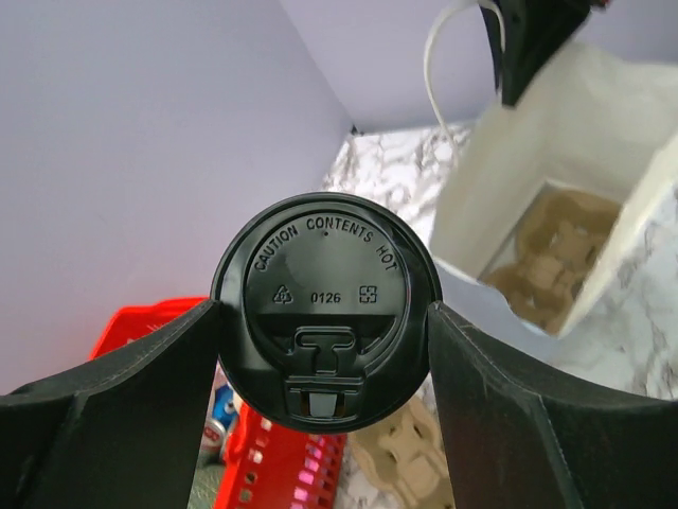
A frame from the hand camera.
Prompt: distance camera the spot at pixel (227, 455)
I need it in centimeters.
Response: 36.2 cm from the camera.

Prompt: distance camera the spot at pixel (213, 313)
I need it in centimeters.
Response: 13.6 cm from the camera.

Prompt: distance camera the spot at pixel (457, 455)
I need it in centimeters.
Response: 10.9 cm from the camera.

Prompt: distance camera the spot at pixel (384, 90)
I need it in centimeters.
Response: 89.6 cm from the camera.

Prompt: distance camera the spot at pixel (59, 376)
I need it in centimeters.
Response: 8.3 cm from the camera.

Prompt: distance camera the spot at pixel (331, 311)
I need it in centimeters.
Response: 14.6 cm from the camera.

